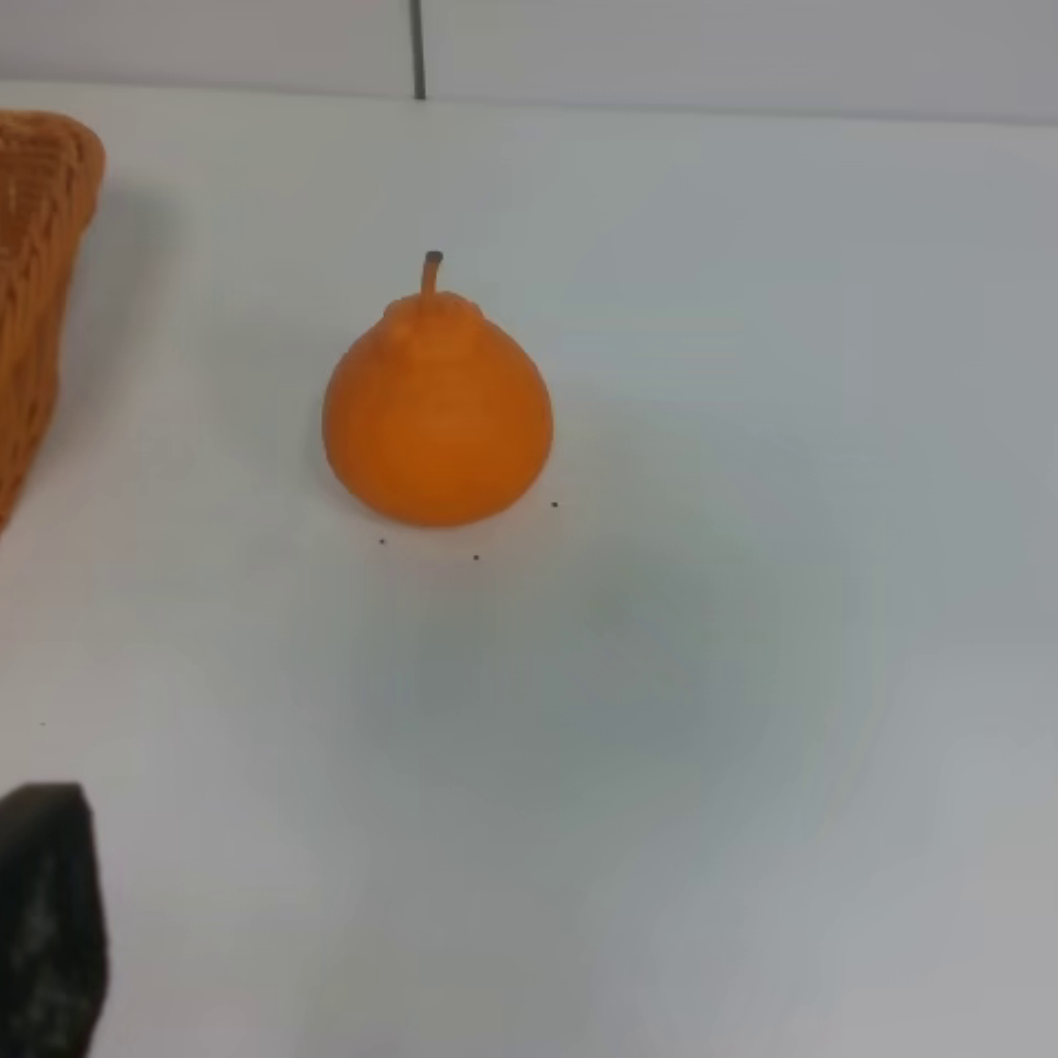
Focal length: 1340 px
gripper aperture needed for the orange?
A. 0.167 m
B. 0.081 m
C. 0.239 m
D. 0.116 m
B
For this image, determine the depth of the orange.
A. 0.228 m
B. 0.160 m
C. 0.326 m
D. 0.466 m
D
